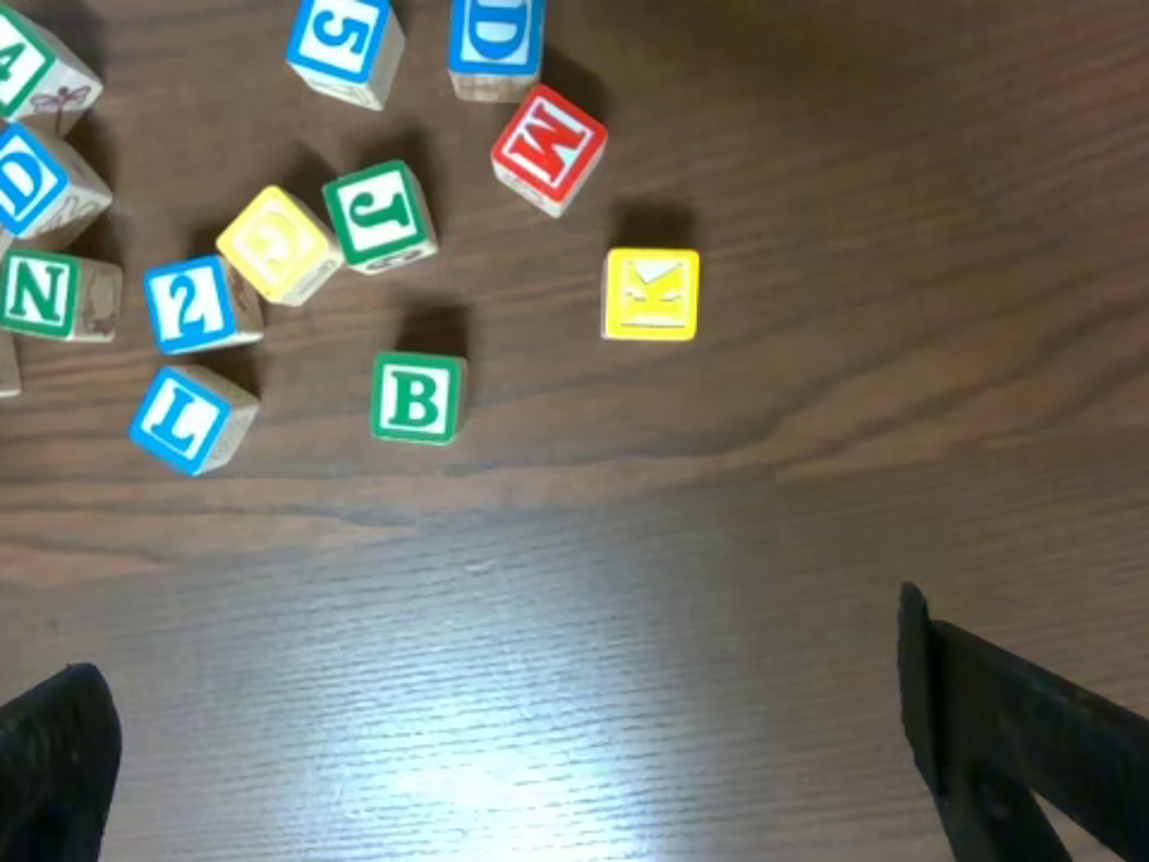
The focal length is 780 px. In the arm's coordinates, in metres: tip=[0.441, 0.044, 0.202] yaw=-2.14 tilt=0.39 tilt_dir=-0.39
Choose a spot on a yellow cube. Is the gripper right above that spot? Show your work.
Yellow cube: at (278, 243)
Spot straight below the gripper: (528, 492)
Error right in the picture ≈ -0.087 m
Error up in the picture ≈ 0.091 m
Picture right, in the arm's axes = (cos(yaw), sin(yaw)) = (cos(-2.14), sin(-2.14)) = (-0.539, -0.842)
Picture up, in the arm's axes = (-sin(yaw), cos(yaw)) = (0.842, -0.539)
Move = error right · picture right + error up · picture up = -0.087 · (-0.539, -0.842) + 0.091 · (0.842, -0.539) = (0.124, 0.024) m
Goal = tip + move = (0.441, 0.044) + (0.124, 0.024) = (0.565, 0.068) m
Length of the move = √(0.124² + 0.024²) = 0.126 m
Lined up (within 0.02 m)? 0.126 ≥ 0.02, so no
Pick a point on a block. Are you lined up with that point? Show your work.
Block: at (549, 147)
Spot straight below the gripper: (528, 492)
Error right in the picture ≈ 0.008 m
Error up in the picture ≈ 0.121 m
Picture right, in the arm's axes = (cos(yaw), sin(yaw)) = (cos(-2.14), sin(-2.14)) = (-0.539, -0.842)
Picture up, in the arm's axes = (-sin(yaw), cos(yaw)) = (0.842, -0.539)
Move = error right · picture right + error up · picture up = 0.008 · (-0.539, -0.842) + 0.121 · (0.842, -0.539) = (0.098, -0.072) m
Goal = tip + move = (0.441, 0.044) + (0.098, -0.072) = (0.539, -0.028) m
Length of the move = √(0.098² + (-0.072)²) = 0.122 m
Lined up (within 0.02 m)? 0.122 ≥ 0.02, so no
